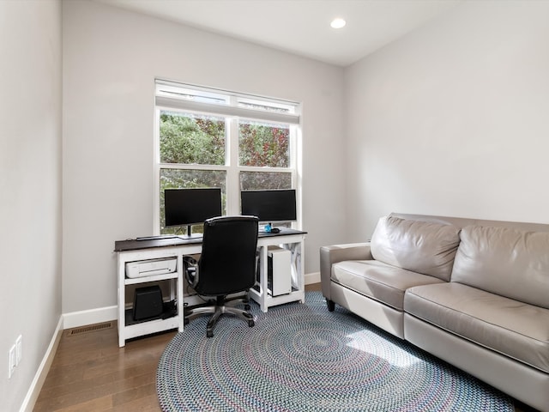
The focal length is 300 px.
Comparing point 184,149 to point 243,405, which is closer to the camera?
point 243,405

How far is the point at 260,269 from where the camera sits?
304 centimetres

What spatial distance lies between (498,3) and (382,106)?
1325mm

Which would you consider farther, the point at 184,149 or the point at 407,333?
the point at 184,149

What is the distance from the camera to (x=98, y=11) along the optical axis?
2.69 metres

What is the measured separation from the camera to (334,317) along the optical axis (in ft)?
9.34

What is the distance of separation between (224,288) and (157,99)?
198 centimetres

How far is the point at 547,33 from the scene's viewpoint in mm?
2174

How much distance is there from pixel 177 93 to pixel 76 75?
0.91 meters

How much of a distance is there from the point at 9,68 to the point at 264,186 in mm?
2604

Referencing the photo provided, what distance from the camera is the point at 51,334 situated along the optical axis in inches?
86.7

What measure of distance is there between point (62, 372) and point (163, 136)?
218cm

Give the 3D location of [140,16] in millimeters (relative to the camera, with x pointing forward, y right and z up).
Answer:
(2863, -1299, 1830)

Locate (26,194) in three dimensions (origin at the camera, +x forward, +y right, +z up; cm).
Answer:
(158, -132, 6)

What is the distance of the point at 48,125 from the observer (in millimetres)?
2061

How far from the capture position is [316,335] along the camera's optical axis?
2.48 meters

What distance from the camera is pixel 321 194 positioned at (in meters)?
3.92

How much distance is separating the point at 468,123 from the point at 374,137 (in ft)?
3.65

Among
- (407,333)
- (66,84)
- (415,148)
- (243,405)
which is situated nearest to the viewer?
(243,405)

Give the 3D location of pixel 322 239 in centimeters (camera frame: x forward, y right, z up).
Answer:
(394, 65, -44)

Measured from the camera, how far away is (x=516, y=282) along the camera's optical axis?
1.91 meters

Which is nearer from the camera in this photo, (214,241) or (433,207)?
(214,241)

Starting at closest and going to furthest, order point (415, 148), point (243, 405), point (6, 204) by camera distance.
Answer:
point (6, 204)
point (243, 405)
point (415, 148)
